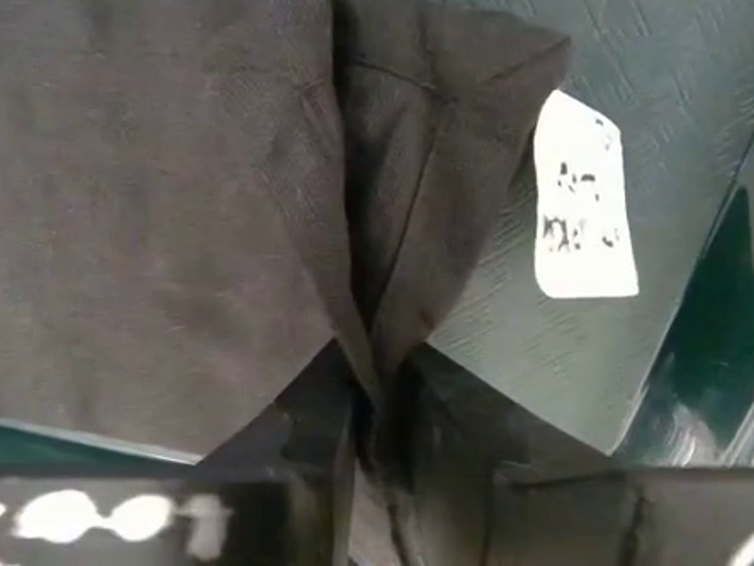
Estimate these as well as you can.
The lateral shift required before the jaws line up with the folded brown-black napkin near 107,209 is 6.5 centimetres left.
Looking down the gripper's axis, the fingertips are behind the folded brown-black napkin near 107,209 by 3.5 centimetres.
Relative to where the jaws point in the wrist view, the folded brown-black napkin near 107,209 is 2.2 centimetres up.
